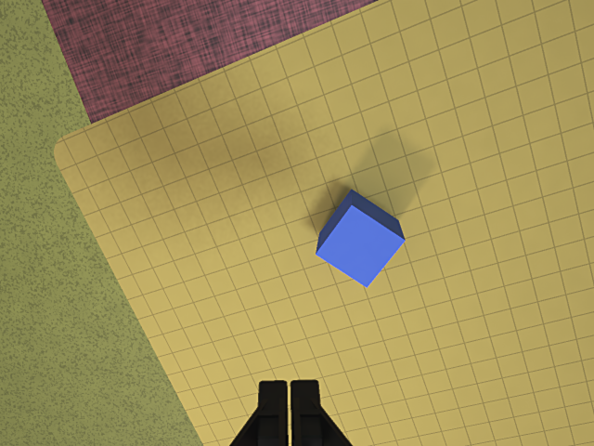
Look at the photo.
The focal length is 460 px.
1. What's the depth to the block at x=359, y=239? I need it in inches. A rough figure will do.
Close to 11 inches.
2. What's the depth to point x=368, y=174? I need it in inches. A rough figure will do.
Close to 12 inches.
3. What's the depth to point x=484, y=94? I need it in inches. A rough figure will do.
Close to 11 inches.
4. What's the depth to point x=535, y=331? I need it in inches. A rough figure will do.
Close to 12 inches.
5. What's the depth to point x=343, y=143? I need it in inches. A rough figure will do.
Close to 11 inches.
